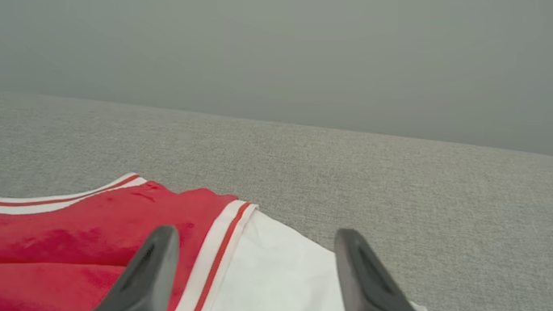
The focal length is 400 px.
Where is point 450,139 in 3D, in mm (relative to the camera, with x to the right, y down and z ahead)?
(242, -21, 580)

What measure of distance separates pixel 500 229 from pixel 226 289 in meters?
0.20

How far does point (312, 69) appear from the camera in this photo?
56.9 centimetres

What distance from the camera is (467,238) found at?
0.27 m

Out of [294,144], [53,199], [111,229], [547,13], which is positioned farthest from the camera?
[547,13]

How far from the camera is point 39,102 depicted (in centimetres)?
40.7

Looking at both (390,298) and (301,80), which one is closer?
(390,298)

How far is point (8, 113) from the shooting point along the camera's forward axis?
0.38 meters

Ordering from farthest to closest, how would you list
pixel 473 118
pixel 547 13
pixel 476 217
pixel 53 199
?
pixel 473 118, pixel 547 13, pixel 476 217, pixel 53 199

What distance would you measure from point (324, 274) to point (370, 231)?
58 millimetres

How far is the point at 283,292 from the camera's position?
0.21m

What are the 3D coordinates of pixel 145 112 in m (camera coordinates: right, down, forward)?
(-0.135, -0.044, 0.406)

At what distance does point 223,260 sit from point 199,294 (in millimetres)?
23

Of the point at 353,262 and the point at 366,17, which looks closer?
the point at 353,262

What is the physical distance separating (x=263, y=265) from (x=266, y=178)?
10.2 centimetres

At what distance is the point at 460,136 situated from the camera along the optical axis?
0.57m

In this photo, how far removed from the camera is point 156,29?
1.917 ft

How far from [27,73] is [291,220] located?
64.0cm

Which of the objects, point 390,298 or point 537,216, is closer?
point 390,298

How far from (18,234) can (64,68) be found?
53.9 centimetres

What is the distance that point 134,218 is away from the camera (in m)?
0.22

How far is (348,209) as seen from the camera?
0.28 meters

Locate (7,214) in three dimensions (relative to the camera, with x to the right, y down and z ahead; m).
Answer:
(-0.174, 0.037, 0.239)
